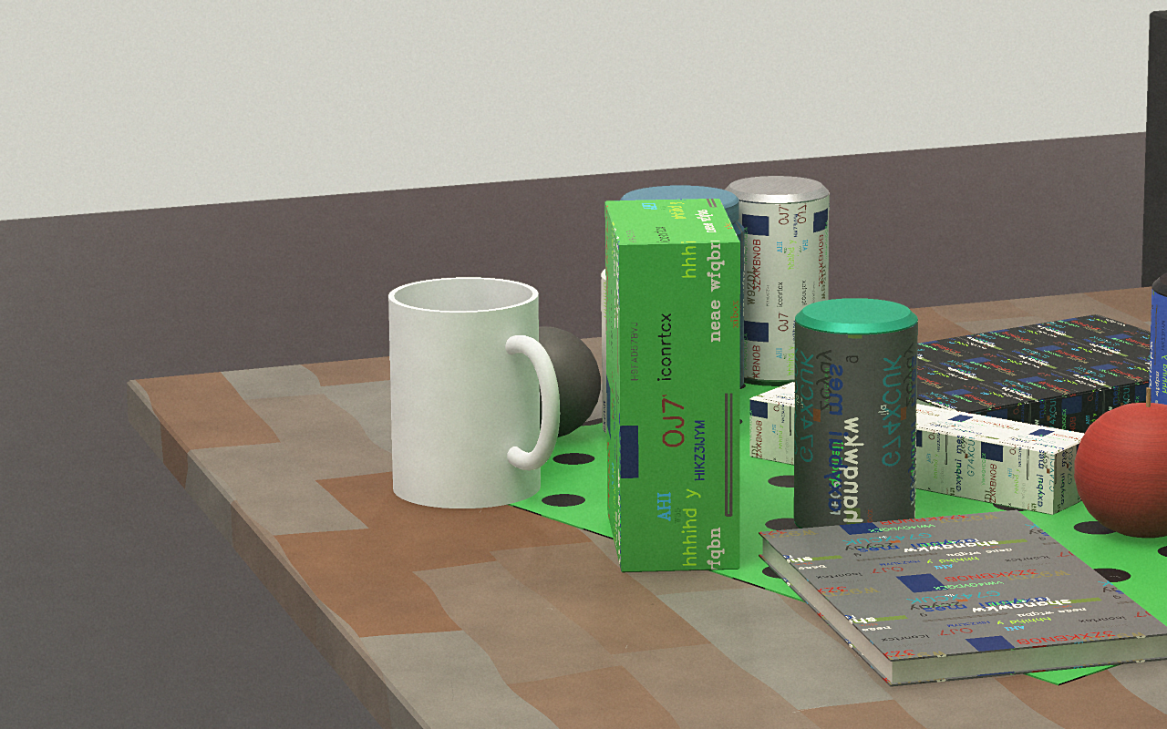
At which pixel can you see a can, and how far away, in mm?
(779, 268), 2295 mm

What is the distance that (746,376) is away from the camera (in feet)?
7.61

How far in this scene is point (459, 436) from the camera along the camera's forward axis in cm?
205.8

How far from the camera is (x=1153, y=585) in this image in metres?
1.92

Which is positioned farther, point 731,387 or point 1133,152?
point 1133,152

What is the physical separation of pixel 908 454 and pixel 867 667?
217 millimetres

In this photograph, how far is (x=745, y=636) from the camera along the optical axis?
6.083 ft

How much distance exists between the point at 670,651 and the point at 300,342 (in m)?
3.85

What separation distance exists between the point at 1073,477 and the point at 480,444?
329 millimetres

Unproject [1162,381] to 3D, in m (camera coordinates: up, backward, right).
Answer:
(-0.010, -2.105, 0.329)

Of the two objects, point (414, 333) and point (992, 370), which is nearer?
point (414, 333)

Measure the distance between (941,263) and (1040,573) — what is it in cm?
423.9

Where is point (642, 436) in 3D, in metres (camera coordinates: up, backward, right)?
(-0.037, -1.934, 0.031)

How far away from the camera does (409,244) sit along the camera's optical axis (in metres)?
6.29

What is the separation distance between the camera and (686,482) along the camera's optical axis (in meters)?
1.94

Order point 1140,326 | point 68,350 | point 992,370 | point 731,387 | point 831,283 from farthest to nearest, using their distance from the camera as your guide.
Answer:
1. point 831,283
2. point 68,350
3. point 1140,326
4. point 992,370
5. point 731,387

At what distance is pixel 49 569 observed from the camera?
456.0cm

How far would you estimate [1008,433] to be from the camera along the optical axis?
2075 millimetres

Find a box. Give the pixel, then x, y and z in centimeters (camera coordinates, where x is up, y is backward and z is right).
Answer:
(673, 385), at (-1.1, -192.8, 4.7)
